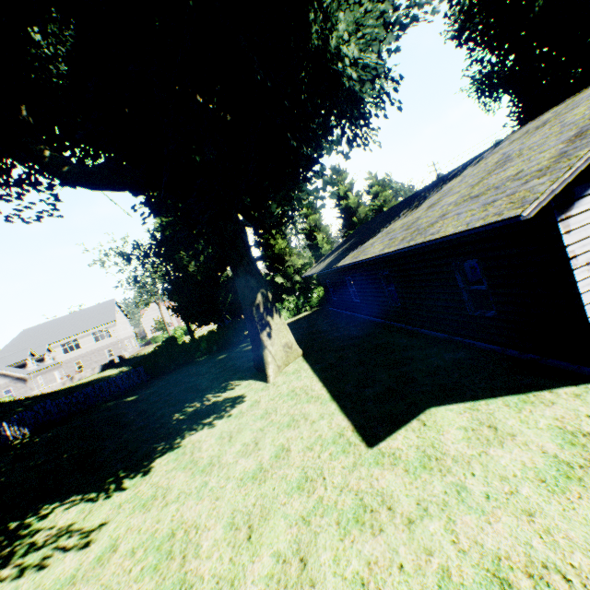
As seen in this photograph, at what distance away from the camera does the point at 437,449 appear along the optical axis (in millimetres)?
5469

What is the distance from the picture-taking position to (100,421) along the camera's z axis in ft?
51.3

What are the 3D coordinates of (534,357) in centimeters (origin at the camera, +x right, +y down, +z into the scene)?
(554, 144, 683)

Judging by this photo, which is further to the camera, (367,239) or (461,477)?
(367,239)

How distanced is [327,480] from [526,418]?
385cm

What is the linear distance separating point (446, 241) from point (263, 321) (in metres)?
8.49

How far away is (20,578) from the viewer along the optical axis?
6352mm

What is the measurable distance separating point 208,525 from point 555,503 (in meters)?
5.72

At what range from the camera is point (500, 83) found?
25734mm

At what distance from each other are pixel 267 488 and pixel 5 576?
6.32 meters

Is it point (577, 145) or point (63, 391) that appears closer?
point (577, 145)

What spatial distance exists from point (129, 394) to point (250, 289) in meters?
15.2

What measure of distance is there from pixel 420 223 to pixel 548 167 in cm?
378

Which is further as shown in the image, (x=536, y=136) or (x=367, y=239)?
(x=367, y=239)

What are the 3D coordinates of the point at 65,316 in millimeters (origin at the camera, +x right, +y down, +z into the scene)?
(-42759, 4044, 55062)

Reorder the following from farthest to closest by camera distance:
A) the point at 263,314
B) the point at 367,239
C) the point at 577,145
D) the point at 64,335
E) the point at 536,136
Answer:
the point at 64,335 → the point at 367,239 → the point at 263,314 → the point at 536,136 → the point at 577,145

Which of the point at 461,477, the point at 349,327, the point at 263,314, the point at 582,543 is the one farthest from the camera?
the point at 349,327

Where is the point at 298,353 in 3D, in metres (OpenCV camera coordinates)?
(0.16, 2.93, 14.76)

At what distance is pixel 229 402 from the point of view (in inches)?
484

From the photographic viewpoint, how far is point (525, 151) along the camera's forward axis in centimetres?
726

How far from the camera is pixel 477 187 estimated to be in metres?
7.67

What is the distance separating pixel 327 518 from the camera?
490 cm

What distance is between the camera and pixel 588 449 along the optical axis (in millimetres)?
4359
